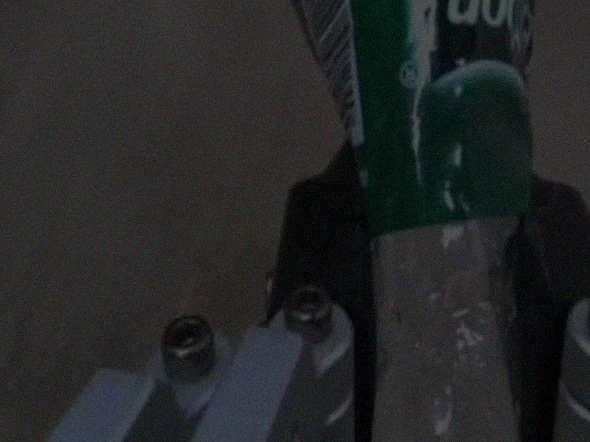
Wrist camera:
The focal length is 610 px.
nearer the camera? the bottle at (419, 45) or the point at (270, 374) the point at (270, 374)
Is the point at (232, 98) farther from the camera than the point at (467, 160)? yep
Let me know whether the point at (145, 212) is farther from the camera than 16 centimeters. yep
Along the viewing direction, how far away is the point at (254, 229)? ~33.2 centimeters
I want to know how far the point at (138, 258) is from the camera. ~30.8 centimeters
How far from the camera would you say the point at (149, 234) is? ~31.6 centimeters
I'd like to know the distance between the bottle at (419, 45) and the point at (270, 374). ~5.1 centimeters
